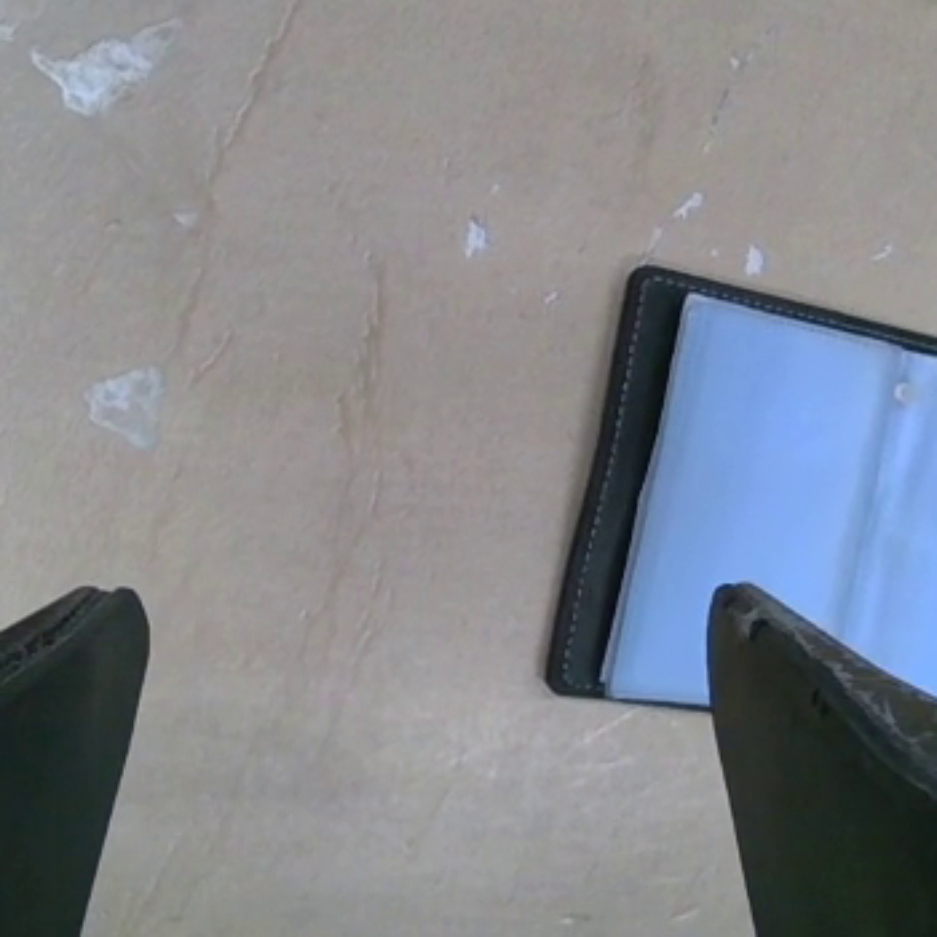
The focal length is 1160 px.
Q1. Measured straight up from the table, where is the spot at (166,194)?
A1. 0 millimetres

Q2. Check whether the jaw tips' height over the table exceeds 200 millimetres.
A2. no

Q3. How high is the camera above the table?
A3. 257 millimetres

